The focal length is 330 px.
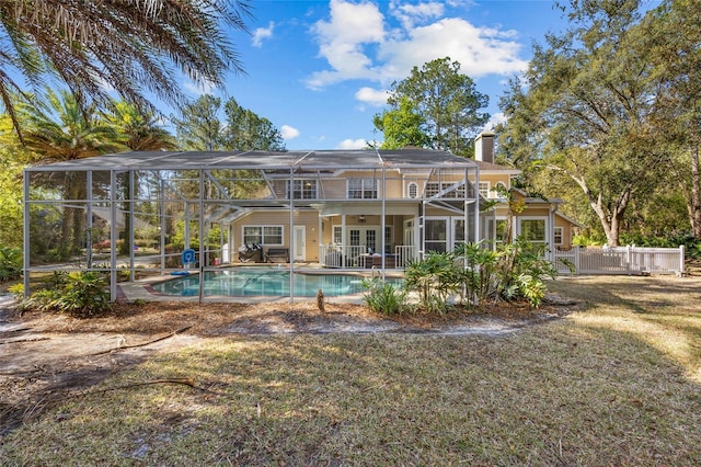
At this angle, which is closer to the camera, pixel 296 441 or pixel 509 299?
pixel 296 441

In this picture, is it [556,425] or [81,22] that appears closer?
[556,425]

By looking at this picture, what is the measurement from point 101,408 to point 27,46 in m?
5.37

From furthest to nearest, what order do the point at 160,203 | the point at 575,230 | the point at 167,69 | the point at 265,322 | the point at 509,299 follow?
the point at 575,230
the point at 160,203
the point at 509,299
the point at 265,322
the point at 167,69

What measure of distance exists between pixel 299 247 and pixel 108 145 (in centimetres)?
1070

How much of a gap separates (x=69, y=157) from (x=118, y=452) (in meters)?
16.5

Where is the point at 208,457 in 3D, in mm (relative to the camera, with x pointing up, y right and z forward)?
(-1815, -1149, 2689)

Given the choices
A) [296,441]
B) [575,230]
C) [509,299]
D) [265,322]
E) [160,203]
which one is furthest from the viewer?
[575,230]

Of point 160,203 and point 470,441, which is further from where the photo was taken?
point 160,203

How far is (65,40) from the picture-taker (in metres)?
4.80

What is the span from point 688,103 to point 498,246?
7.12 m

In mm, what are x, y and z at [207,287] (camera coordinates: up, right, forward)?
(-1859, -4901, 11383)

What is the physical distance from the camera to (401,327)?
251 inches

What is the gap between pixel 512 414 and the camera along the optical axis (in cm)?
334

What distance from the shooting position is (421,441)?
293 cm

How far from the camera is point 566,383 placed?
405 centimetres

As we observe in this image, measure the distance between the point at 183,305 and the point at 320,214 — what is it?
1090cm

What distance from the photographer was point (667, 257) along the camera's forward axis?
1463 cm

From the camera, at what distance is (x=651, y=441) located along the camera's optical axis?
294 centimetres

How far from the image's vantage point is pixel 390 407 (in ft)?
11.4

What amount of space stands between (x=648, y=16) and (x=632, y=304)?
1426 centimetres

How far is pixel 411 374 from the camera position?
4.29 m

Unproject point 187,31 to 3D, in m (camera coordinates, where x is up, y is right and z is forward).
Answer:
(2.75, -2.21, 4.52)
